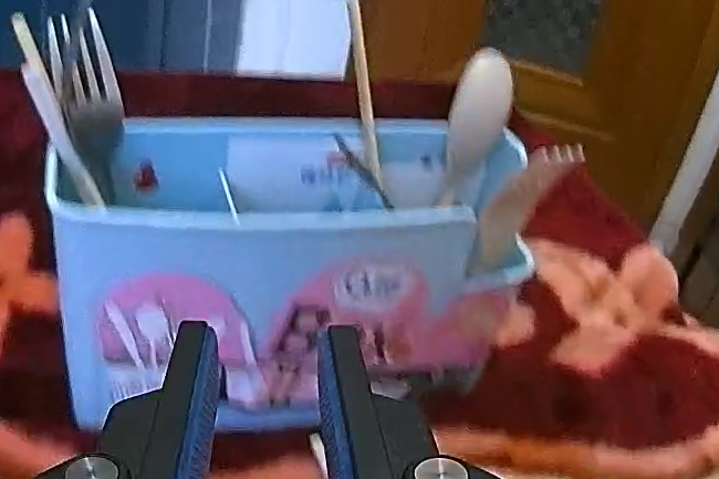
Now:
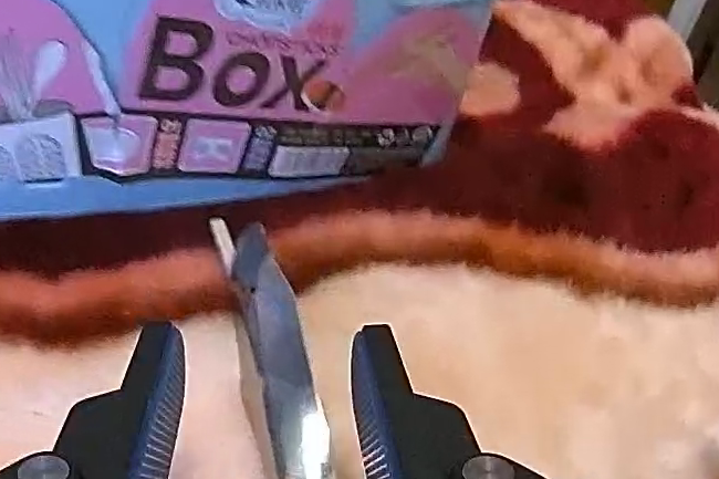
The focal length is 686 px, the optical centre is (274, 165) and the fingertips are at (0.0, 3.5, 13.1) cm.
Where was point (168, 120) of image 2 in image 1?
[287, 366]
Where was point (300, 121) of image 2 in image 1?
[379, 368]
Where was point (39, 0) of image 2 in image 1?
[210, 289]
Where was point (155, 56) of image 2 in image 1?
[288, 330]
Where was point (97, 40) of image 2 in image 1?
[250, 318]
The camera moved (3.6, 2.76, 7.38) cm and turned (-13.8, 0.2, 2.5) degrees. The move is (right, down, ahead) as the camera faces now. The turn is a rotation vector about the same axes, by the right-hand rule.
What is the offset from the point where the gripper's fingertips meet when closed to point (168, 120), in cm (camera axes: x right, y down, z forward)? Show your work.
Match in image 1: (287, 366)
Lens distortion: small
With the camera's turn undone = (287, 366) rotated by (13.8, -0.2, -2.5) degrees = (289, 195)
Parallax in x = 289 - 168 = 121 px
Pixels from centre = 289 - 274 = 15 px
Depth = (focal length · move right - pixels from centre · move ahead) / parallax = (686 · 3.6 - 15 · 7.38) / 121 = (2469.6 - 110.7) / 121 = 2358.9 / 121 = 19.5 cm
Right of the camera = (x - centre x) · depth / focal length = (168 - 274) · 19.5 / 686 = -3.0 cm
Down from the camera = (y - centre y) · depth / focal length = (120 - 165) · 19.5 / 686 = -1.3 cm
Offset = (right, down, depth) - fingertips = (-3.0, -1.3, 19.5) - (0.0, 3.5, 13.1) = (-3.0, -4.8, 6.4) cm
If I closed now, would that point be between the fingertips? no
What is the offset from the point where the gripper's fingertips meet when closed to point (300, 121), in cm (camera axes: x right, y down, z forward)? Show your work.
Match in image 1: (379, 368)
Lens distortion: too large to triangulate
Depth ≈ 20.4 cm
Right of the camera = (x - centre x) · depth / focal length = (300 - 274) · 20.4 / 686 = 0.8 cm
Down from the camera = (y - centre y) · depth / focal length = (121 - 165) · 20.4 / 686 = -1.3 cm
Offset = (right, down, depth) - fingertips = (0.8, -1.3, 20.4) - (0.0, 3.5, 13.1) = (0.8, -4.8, 7.3) cm
If I closed now, would that point be between the fingertips? no
